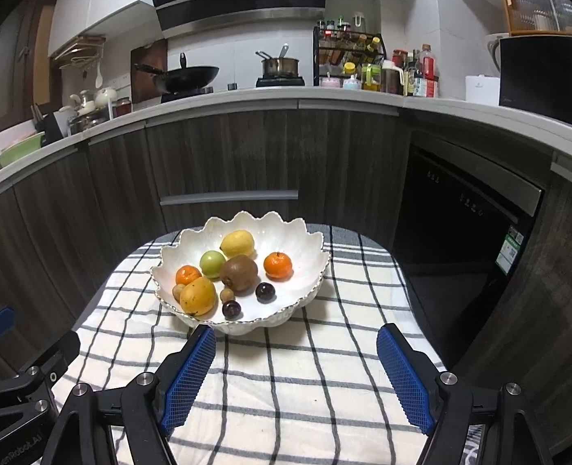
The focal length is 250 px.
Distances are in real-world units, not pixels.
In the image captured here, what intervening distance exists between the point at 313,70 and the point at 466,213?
1.089 metres

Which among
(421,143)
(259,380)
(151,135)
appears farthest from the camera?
(151,135)

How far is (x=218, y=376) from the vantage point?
0.266 m

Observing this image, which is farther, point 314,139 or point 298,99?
point 314,139

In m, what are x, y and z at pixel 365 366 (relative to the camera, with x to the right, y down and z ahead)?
(0.099, 0.166, 0.272)

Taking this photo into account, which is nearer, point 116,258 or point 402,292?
point 402,292

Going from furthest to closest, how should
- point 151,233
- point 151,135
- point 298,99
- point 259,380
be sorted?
point 151,233 → point 151,135 → point 298,99 → point 259,380

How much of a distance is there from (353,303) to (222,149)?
736 mm

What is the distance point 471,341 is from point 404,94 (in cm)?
101.3

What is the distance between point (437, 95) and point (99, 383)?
47.41 inches

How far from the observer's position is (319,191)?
0.939 meters

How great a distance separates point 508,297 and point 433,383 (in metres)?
0.446

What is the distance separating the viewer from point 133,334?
1.041 ft

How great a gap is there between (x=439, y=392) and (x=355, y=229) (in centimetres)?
98.3

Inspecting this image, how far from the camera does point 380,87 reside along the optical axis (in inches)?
35.45

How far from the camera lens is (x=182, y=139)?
2.795 feet

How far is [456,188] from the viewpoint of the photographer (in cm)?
51.4

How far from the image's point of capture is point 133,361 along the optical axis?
274 millimetres

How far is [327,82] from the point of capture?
3.149 feet

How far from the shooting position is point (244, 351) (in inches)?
11.95

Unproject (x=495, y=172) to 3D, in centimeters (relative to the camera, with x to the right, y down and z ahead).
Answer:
(40.5, -13.2, 35.7)

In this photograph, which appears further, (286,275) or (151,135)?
(151,135)

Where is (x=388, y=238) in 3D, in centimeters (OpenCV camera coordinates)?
(43.8, 2.0, 101.6)
